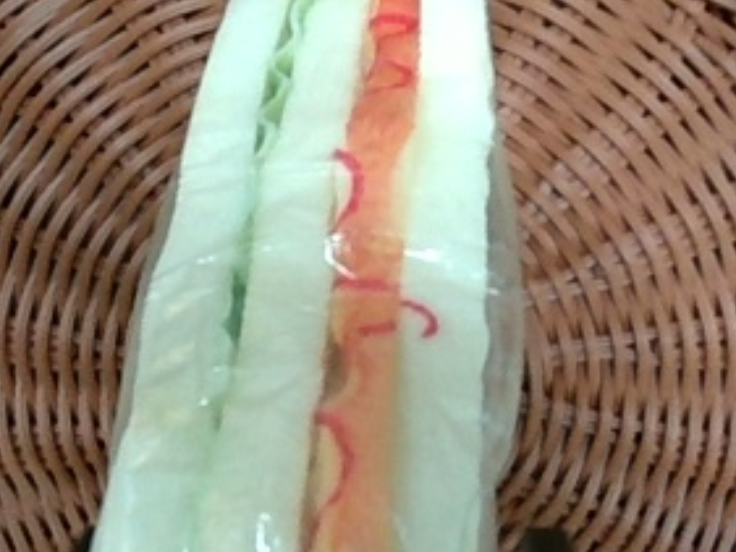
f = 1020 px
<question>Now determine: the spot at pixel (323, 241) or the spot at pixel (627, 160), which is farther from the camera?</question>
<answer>The spot at pixel (627, 160), I'd say.</answer>
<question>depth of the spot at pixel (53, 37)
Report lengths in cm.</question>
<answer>I'd estimate 21.8 centimeters.</answer>
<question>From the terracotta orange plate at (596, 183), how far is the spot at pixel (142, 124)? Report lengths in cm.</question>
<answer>I can't find the terracotta orange plate in this picture.</answer>
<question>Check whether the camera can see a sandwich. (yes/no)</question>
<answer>Yes.</answer>
